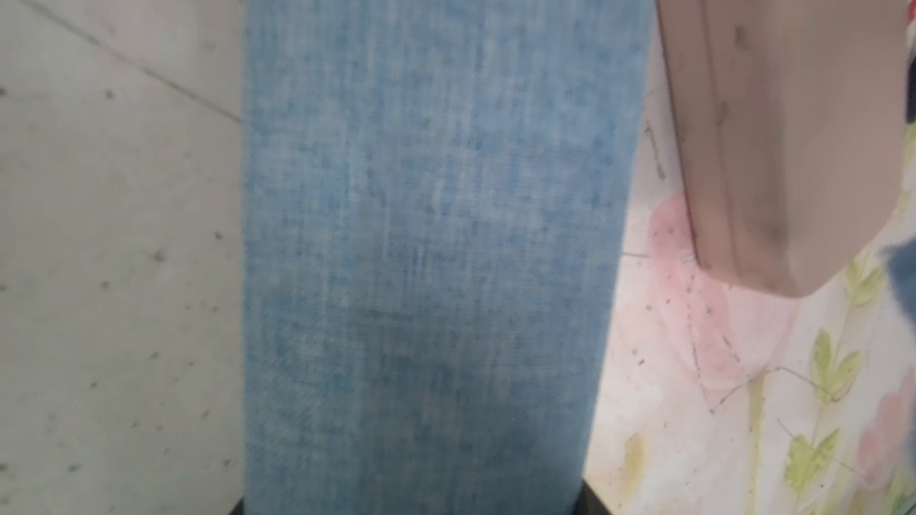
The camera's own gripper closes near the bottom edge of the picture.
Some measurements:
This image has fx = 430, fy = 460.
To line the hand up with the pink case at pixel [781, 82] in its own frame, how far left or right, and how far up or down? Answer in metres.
Right by 0.088 m; up by 0.077 m.
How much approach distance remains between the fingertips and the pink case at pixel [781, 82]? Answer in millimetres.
46 mm.
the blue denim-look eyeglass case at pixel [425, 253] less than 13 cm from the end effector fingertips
Yes.
